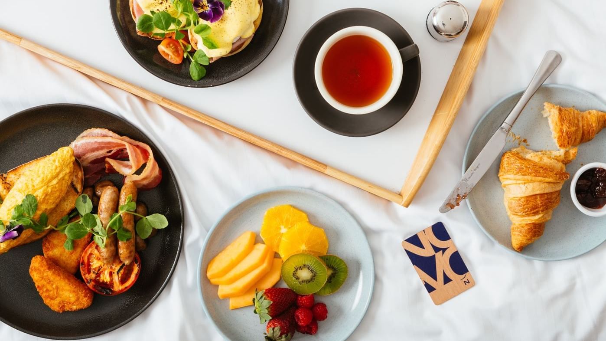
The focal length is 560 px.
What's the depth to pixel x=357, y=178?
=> approx. 69.7 centimetres
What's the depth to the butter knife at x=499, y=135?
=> approx. 66.6 centimetres
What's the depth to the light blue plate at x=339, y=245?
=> approx. 71.3 centimetres
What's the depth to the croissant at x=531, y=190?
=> approx. 65.5 centimetres
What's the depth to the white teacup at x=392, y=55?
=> approx. 63.0 centimetres
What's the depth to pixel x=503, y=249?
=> approx. 71.4 centimetres
